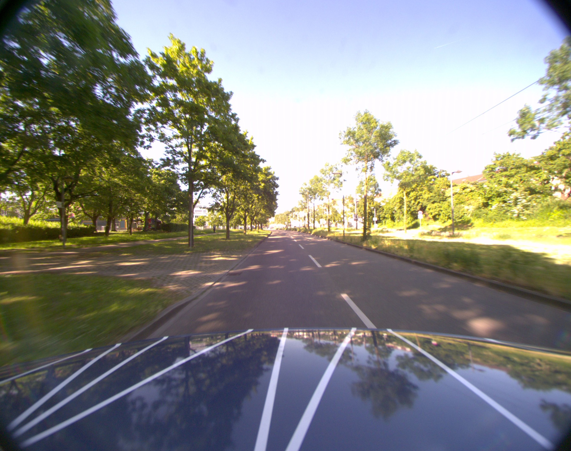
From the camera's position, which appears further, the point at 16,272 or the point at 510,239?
the point at 510,239

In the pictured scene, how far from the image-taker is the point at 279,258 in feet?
34.3

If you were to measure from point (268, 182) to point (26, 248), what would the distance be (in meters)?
19.1

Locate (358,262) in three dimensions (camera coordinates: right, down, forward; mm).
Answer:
(3041, 1478, 8494)

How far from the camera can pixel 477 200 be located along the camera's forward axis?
30.0 m

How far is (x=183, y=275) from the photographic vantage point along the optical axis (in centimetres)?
721

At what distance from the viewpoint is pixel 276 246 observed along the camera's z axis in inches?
633

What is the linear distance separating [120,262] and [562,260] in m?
17.7

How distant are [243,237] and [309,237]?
8682 mm

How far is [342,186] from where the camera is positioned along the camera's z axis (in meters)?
22.5

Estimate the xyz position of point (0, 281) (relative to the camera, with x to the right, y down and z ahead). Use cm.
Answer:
(-838, 156, 587)

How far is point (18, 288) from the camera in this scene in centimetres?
476

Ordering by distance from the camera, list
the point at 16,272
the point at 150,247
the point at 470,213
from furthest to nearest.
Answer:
the point at 470,213 > the point at 150,247 > the point at 16,272

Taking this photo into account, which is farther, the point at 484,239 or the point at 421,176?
the point at 421,176

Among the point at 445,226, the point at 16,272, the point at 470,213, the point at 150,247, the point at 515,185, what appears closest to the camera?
the point at 16,272

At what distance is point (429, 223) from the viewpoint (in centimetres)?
3675

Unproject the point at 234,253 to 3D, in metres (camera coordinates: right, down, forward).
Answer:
(-3.22, 1.56, 12.25)

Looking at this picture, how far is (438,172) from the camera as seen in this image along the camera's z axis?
40.4 m

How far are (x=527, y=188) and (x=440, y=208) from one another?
10.7 meters

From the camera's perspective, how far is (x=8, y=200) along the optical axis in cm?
1983

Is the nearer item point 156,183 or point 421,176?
point 421,176

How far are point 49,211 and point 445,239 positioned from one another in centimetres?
4428

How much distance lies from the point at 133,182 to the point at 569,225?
38603mm
